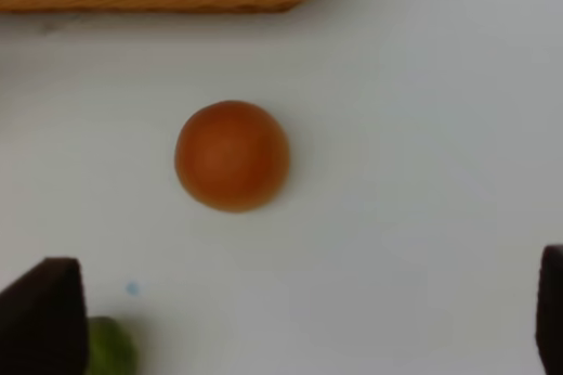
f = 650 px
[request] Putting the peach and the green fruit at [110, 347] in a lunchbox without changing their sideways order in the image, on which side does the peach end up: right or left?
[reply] right
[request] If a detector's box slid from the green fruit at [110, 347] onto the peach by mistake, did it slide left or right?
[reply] right
